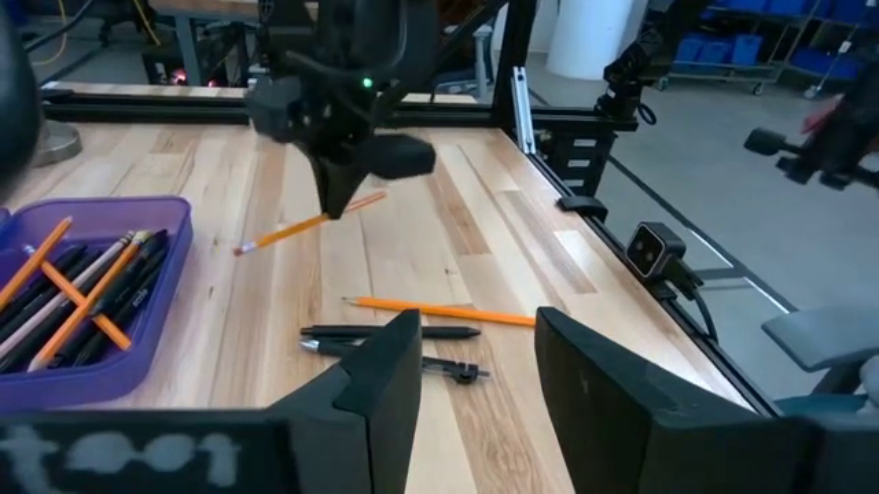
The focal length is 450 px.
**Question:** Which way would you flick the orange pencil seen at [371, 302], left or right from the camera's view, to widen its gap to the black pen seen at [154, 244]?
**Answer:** Right.

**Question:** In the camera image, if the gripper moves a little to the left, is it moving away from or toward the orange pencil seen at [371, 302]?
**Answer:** Toward.

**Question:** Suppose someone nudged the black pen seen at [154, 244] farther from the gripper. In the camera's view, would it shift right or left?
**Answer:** Left.

